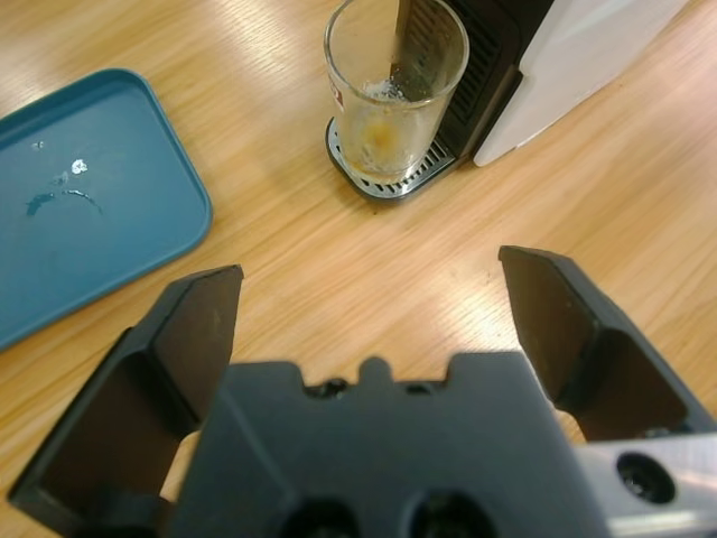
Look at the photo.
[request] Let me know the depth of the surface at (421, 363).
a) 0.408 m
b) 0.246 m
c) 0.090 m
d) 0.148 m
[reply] b
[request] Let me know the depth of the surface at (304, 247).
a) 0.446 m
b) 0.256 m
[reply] b
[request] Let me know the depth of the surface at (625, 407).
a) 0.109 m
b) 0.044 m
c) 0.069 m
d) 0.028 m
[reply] c
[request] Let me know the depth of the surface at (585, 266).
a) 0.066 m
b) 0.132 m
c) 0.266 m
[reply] c
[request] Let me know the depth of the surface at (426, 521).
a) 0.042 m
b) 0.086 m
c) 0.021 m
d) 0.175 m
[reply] a
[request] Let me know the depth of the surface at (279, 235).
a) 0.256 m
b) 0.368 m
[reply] a
